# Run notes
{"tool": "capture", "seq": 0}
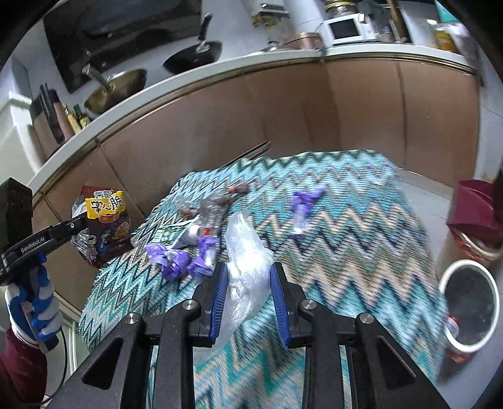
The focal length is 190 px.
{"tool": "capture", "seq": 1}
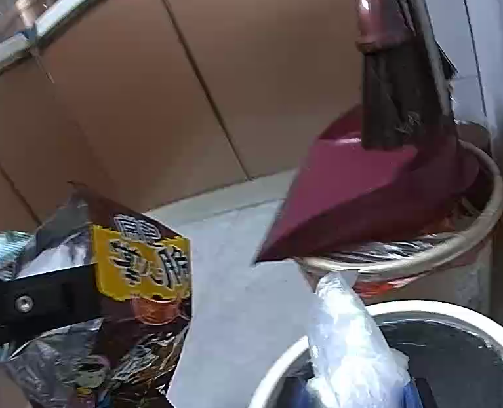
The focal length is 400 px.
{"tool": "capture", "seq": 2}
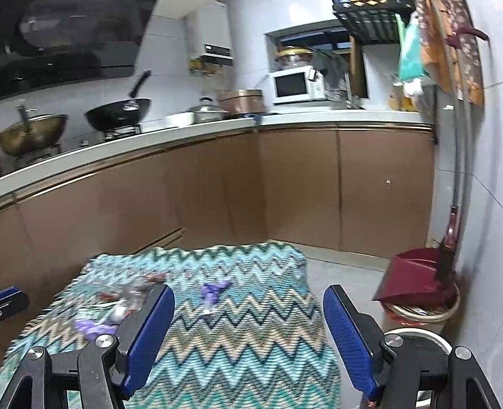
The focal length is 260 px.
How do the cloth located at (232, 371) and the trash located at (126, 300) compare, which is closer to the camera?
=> cloth
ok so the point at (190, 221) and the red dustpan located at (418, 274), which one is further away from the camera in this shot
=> point at (190, 221)
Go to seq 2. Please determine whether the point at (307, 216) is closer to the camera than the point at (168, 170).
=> Nope.
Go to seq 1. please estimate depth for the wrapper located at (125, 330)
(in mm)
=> 143
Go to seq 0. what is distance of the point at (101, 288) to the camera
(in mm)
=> 319
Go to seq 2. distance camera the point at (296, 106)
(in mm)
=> 1737
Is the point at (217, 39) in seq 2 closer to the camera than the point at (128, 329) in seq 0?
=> Nope.
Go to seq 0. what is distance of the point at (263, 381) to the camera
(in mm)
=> 141
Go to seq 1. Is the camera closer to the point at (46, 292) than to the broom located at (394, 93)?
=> Yep.
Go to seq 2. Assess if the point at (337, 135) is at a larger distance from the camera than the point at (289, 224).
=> Nope.
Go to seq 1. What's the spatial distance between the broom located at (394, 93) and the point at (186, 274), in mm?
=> 223
